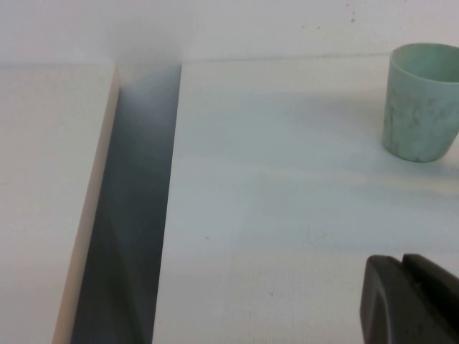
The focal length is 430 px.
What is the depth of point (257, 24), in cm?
56.9
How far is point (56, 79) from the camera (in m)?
0.567
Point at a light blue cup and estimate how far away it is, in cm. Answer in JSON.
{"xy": [421, 114], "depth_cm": 37.1}
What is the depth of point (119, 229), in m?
0.797
